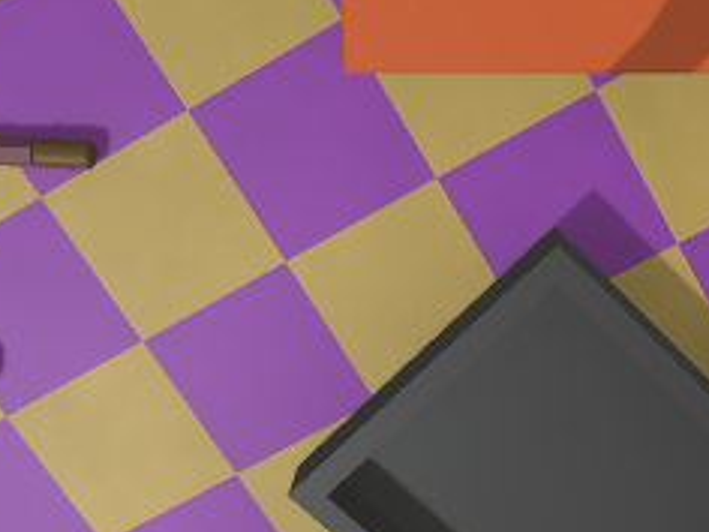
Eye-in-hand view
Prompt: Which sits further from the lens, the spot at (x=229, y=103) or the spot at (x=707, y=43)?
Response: The spot at (x=229, y=103), it's more distant.

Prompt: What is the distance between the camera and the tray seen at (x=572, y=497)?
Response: I'd estimate 11.7 inches.

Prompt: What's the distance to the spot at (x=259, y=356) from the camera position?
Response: 11.8 inches from the camera.

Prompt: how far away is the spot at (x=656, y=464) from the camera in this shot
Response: It's about 11.5 inches away.

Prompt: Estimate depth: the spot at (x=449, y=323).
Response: Estimated at 11.4 inches.

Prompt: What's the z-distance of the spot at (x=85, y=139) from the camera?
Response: Approximately 11.1 inches.

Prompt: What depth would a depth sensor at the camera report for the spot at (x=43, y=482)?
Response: I'd say 12.5 inches.

